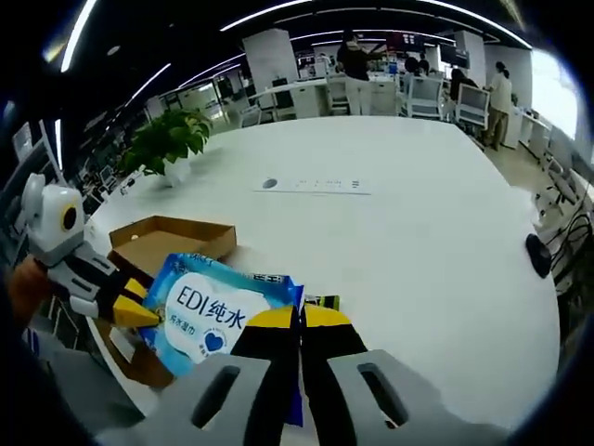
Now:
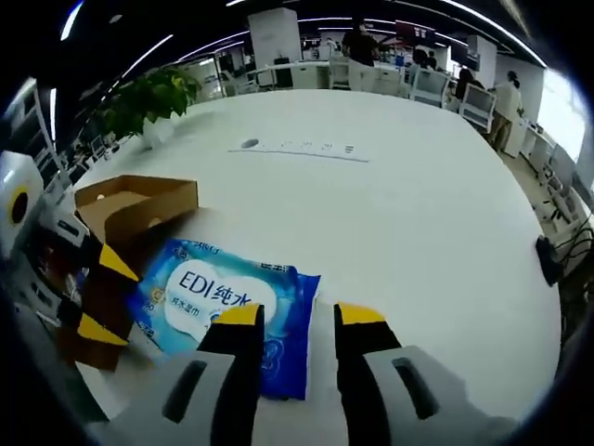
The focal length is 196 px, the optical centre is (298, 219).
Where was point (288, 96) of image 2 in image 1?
[292, 127]
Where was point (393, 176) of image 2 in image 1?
[393, 205]
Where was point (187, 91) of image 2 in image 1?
[201, 130]
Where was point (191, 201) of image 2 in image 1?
[231, 242]
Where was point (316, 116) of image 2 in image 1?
[324, 150]
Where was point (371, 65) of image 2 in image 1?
[367, 79]
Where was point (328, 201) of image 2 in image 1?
[342, 234]
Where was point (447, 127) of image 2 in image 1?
[442, 142]
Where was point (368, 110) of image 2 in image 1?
[369, 137]
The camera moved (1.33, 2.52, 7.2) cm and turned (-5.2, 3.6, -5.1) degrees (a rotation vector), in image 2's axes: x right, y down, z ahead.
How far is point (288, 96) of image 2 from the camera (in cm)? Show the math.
In image 1: (292, 127)
Lens distortion: too large to triangulate
Estimated depth ≈ 68.9 cm
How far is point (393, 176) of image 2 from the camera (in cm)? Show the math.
In image 1: (393, 205)
Lens distortion: too large to triangulate
Estimated depth ≈ 28.2 cm
